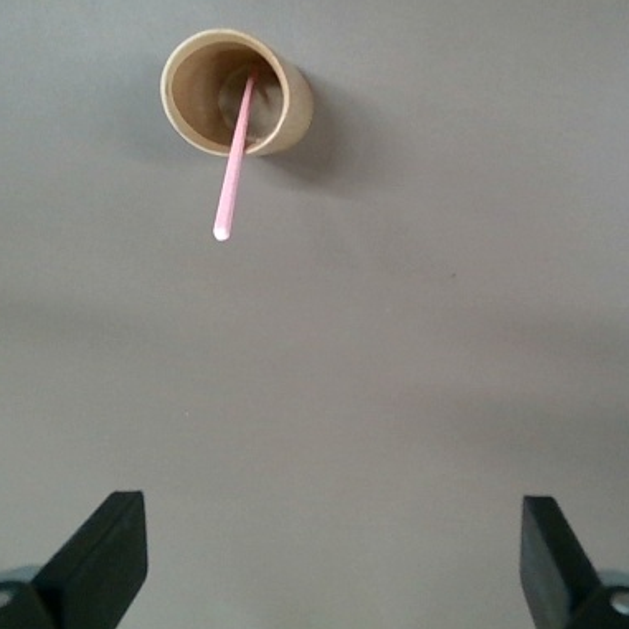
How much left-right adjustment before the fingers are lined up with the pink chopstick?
Left by 8.3 centimeters
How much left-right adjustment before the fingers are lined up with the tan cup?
Left by 11.5 centimeters
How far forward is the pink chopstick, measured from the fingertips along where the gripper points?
23.7 centimeters
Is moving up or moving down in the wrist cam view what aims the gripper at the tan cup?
Up
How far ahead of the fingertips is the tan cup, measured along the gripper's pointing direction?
31.9 centimeters
